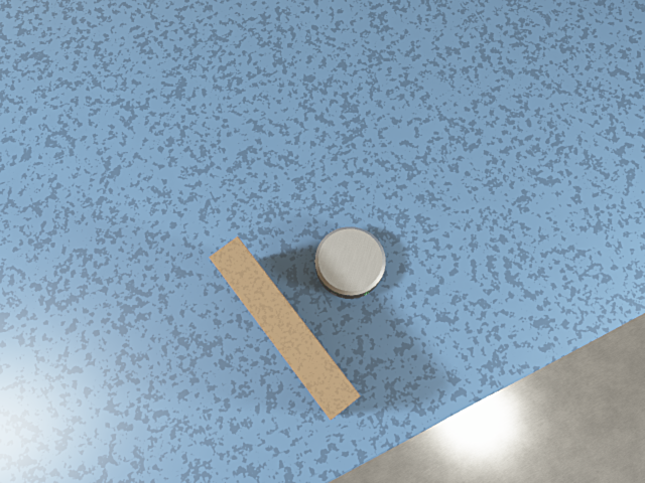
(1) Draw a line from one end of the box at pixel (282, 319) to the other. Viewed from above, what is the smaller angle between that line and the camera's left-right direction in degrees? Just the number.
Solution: 52
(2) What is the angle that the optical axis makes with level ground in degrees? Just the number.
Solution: 75
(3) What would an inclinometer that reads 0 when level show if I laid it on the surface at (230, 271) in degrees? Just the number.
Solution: 0
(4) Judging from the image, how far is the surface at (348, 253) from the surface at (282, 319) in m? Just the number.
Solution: 0.14
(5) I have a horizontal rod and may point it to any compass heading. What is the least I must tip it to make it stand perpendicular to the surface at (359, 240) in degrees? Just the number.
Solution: 90
